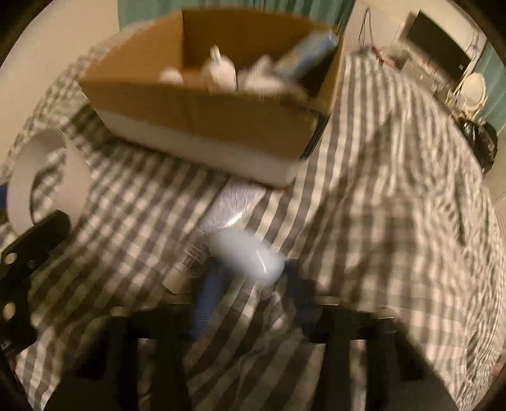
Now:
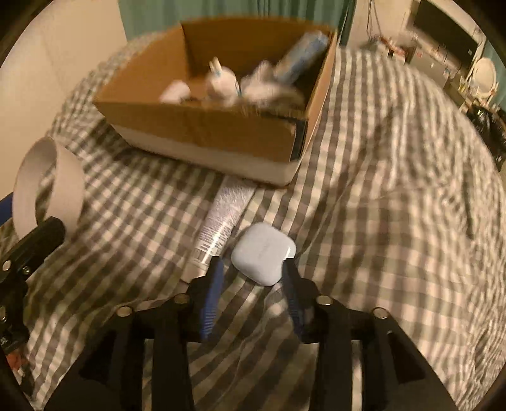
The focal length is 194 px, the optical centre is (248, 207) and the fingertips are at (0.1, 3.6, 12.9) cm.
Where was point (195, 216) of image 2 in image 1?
[182, 217]
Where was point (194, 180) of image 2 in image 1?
[182, 177]
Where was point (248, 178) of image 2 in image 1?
[243, 176]
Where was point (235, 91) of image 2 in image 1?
[232, 84]
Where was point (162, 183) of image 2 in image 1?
[145, 178]
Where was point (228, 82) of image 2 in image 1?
[227, 73]
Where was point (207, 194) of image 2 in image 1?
[196, 193]
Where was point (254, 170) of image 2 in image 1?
[253, 167]
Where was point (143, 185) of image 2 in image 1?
[124, 180]
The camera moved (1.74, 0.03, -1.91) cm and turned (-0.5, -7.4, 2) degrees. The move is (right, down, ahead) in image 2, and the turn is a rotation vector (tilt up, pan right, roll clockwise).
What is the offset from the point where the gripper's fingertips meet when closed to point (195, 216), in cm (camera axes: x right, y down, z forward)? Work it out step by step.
Same point in image 1: (182, 217)
Lens distortion: small
Without the rotation = (182, 217) rotated by (0.5, 7.4, -2) degrees = (209, 217)
Shift in x = 209 - 195 = 14 px
Pixels from centre = 209 - 248 = -39 px
Depth = (focal length * move right - pixels from centre * move ahead) / shift = (194 * 1.74 - (-39) * (-1.91)) / 14 = (337.56 - 74.49) / 14 = 263.07 / 14 = 18.8 cm
Right of the camera = (x - centre x) * depth / focal length = (195 - 248) * 18.8 / 194 = -5.1 cm
Down from the camera = (y - centre y) * depth / focal length = (216 - 207) * 18.8 / 194 = 0.9 cm
Offset = (right, down, depth) - fingertips = (-5.1, 0.9, 18.8) - (0.1, 3.6, 12.9) = (-5.2, -2.7, 5.9) cm
Is that point where the fingertips would close? no
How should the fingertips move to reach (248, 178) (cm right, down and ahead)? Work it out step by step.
Same point in image 1: (243, 176)
Lens distortion: small
Without the rotation = (243, 176) rotated by (0.5, 7.4, -2) degrees = (267, 174)
Shift in x = 267 - 248 = 19 px
Pixels from centre = 267 - 248 = 19 px
Depth = (focal length * move right - pixels from centre * move ahead) / shift = (194 * 1.74 - 19 * (-1.91)) / 19 = (337.56 - (-36.29)) / 19 = 373.85 / 19 = 19.7 cm
Right of the camera = (x - centre x) * depth / focal length = (248 - 248) * 19.7 / 194 = 0.0 cm
Down from the camera = (y - centre y) * depth / focal length = (178 - 207) * 19.7 / 194 = -2.9 cm
Offset = (right, down, depth) - fingertips = (0.0, -2.9, 19.7) - (0.1, 3.6, 12.9) = (-0.1, -6.5, 6.8) cm
Is that point where the fingertips would close? no
